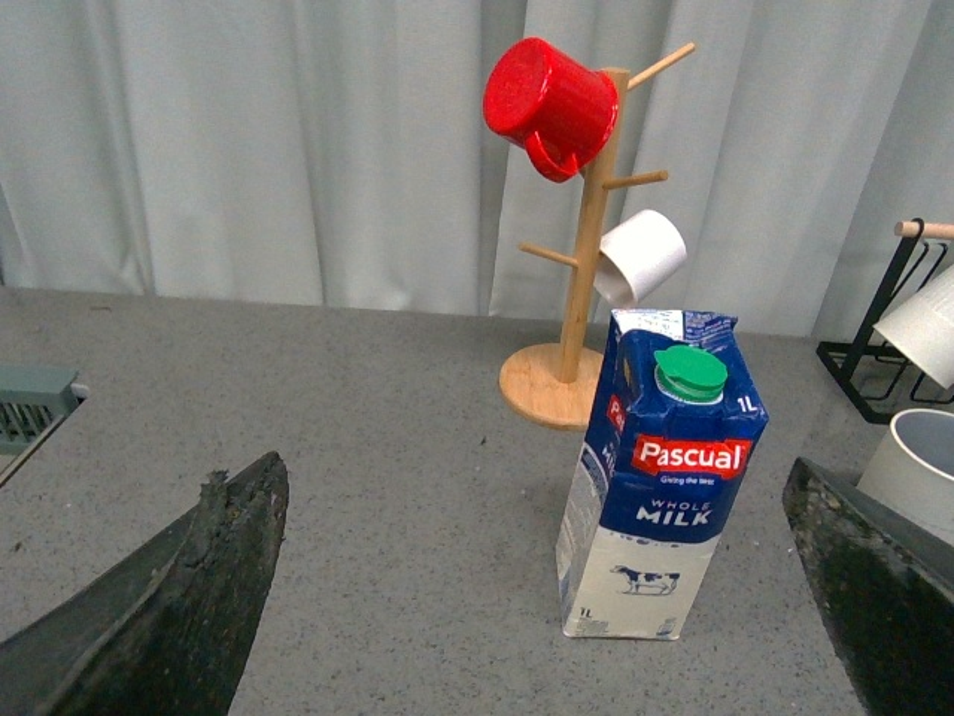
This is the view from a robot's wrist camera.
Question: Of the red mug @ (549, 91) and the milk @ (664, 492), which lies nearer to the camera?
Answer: milk

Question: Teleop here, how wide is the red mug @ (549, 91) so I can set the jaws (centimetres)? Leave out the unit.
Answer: 9.4

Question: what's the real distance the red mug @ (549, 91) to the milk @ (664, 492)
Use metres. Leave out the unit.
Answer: 0.261

